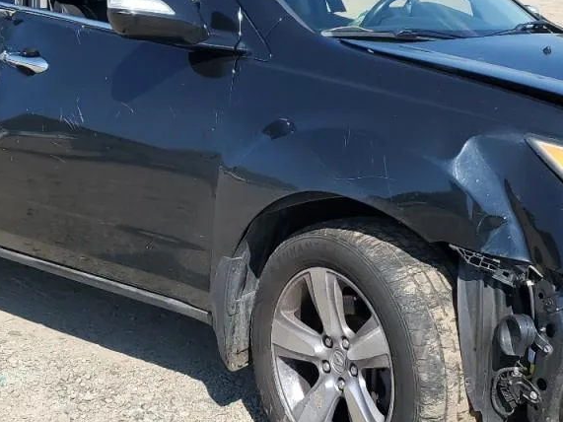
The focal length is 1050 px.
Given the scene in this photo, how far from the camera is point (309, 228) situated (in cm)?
337

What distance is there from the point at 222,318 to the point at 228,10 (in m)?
1.04

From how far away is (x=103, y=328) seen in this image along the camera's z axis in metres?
4.82

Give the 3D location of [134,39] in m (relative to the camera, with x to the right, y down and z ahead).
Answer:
(-0.52, -0.60, 3.75)

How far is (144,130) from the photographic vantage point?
368 centimetres

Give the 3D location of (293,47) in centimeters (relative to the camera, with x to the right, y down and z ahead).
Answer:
(4, -52, 338)

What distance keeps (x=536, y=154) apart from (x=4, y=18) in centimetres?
230

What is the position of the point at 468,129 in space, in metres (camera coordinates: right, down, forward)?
(0.53, -0.23, 2.94)

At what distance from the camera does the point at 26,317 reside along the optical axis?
4950 mm

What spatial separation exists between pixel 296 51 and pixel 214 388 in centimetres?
152

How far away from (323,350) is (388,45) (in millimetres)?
1002

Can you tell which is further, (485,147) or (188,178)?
(188,178)

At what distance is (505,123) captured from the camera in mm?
2898

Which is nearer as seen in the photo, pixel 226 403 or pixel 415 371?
pixel 415 371

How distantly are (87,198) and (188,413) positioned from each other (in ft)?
2.95

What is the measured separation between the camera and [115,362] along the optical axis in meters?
4.46

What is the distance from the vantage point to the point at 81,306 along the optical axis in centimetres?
509

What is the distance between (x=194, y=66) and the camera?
3.57 m

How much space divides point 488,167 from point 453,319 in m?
0.47

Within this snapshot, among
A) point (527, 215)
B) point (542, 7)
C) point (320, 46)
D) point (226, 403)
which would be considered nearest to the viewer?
point (527, 215)

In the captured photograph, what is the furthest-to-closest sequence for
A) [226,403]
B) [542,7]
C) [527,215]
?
[542,7], [226,403], [527,215]

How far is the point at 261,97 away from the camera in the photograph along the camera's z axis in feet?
11.1

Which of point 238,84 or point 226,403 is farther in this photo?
point 226,403
